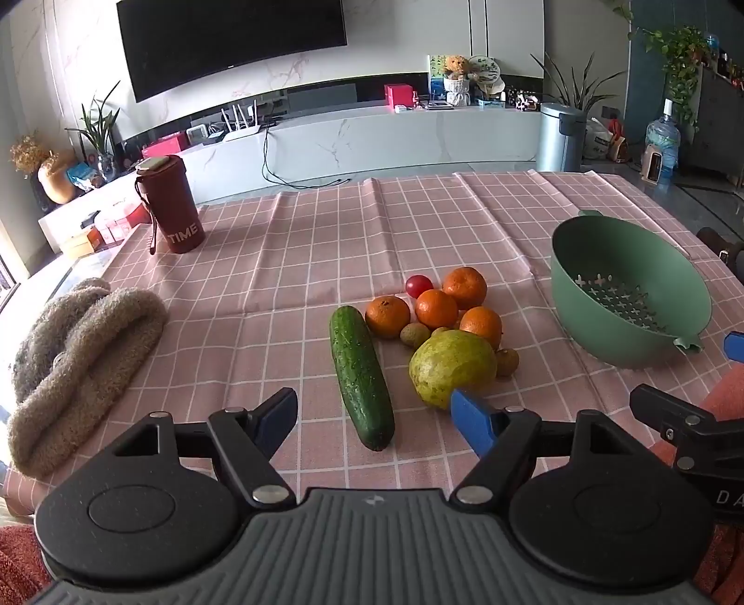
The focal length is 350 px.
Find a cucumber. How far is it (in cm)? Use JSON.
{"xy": [360, 377], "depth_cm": 26.8}
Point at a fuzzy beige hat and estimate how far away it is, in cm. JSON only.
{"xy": [89, 341], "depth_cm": 28.0}
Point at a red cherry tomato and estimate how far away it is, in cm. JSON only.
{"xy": [417, 280], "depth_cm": 36.8}
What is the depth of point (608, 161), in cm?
176.7
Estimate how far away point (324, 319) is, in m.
0.36
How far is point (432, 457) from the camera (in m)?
0.25
